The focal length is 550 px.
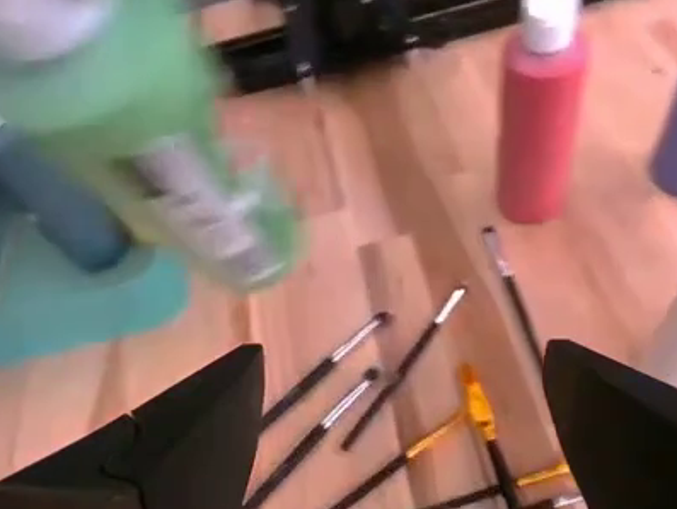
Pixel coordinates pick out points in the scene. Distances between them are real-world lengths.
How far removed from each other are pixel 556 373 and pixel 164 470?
0.07 m

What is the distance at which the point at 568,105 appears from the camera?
322 millimetres

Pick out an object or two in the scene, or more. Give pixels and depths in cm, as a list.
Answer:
- red bottle (543, 122): 33.0 cm

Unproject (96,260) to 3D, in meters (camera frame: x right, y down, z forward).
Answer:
(-0.197, 0.005, 0.457)

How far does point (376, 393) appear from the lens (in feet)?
1.18

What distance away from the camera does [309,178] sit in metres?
0.48

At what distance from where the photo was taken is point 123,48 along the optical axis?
12.2 cm

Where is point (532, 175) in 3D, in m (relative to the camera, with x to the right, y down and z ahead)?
(0.131, -0.053, 0.368)

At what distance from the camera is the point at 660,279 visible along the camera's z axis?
0.36 m

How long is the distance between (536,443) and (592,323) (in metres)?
0.09

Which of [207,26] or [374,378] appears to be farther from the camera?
[207,26]

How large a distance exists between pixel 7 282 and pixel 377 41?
40.0cm

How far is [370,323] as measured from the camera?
1.263 ft

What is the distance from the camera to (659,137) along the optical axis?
15.47 inches

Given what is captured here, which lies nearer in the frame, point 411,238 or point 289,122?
point 411,238

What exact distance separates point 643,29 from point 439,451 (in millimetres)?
438

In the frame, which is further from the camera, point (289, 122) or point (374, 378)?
point (289, 122)

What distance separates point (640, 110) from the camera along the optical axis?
453 millimetres
